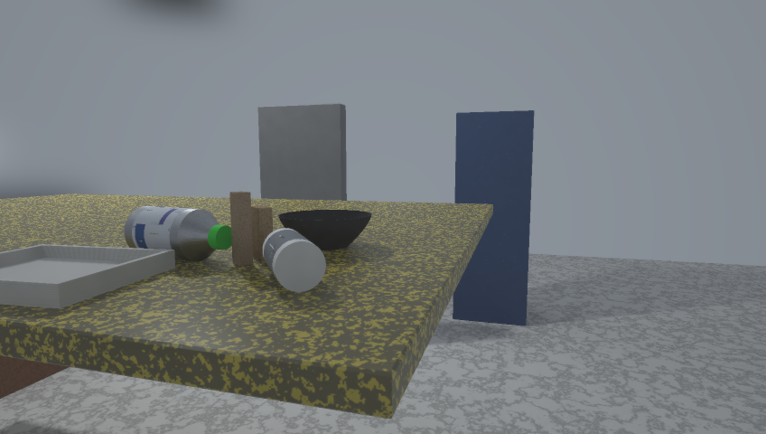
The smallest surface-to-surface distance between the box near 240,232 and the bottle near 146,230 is 0.4 cm.
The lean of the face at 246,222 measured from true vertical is 0°.
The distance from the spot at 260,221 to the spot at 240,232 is 3.5 cm.
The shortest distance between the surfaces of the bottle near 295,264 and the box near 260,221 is 2.0 cm.
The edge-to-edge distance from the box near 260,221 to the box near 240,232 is 1.6 cm.
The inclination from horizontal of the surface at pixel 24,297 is 90°.
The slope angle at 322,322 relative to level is 0°.
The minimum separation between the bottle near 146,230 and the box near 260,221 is 2.8 cm.
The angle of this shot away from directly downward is 83°.
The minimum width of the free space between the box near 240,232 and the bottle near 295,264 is 1.6 cm.
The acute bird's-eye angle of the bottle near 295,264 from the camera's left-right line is 69°.
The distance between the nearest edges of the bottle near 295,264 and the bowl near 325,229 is 4.8 cm.
